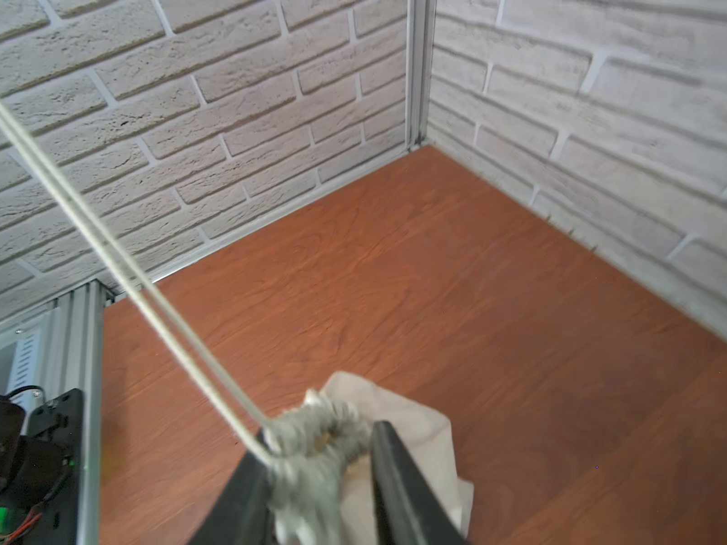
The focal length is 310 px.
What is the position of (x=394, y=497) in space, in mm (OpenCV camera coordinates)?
(6, 47, 70)

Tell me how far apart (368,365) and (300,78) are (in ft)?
1.482

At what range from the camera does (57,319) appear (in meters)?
0.486

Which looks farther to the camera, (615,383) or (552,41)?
(552,41)

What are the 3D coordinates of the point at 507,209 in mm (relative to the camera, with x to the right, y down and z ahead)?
(235, -99, 537)

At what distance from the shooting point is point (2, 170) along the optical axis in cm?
37.4

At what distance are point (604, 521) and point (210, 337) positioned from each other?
1.579ft

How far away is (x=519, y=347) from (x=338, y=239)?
305mm

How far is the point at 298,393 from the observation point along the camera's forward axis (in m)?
0.385

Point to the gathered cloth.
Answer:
(323,424)

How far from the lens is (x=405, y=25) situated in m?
0.560

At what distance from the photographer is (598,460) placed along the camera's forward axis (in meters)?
0.327

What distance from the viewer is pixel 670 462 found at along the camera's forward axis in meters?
0.323

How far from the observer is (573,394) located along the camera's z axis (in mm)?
363

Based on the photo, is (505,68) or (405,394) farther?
(505,68)

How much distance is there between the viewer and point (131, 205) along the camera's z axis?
0.481 metres

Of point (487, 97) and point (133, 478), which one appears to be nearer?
point (133, 478)

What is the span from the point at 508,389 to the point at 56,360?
0.660 meters
